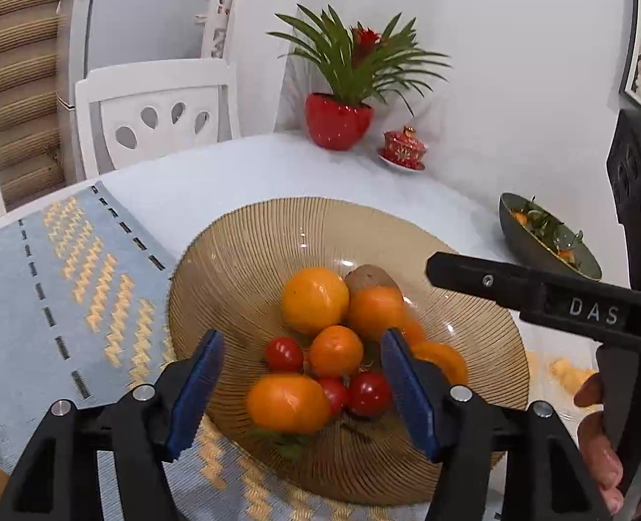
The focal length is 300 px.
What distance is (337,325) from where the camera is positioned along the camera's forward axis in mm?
236

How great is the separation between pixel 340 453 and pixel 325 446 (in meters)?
0.01

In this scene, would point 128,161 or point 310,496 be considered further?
point 128,161

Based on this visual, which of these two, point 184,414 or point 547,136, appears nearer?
point 184,414

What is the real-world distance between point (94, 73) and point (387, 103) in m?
0.66

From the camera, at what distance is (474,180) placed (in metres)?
0.64

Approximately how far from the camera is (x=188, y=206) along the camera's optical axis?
36.3 cm

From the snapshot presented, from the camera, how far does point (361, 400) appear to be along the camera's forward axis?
0.620 feet

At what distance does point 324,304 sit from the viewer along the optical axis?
8.93 inches

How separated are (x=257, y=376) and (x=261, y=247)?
11.1cm

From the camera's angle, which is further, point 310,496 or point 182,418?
point 310,496

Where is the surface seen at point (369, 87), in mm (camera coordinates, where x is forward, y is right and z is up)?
(567, 110, 369)

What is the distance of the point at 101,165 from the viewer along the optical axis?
431mm

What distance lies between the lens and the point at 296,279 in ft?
0.77

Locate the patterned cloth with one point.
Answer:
(31, 288)

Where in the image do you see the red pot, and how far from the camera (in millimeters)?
(338, 121), 595 millimeters

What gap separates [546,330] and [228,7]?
3.283 ft

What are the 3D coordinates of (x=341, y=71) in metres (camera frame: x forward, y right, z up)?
(0.537, 0.048, 0.387)

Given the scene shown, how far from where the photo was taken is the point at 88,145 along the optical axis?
15.22 inches
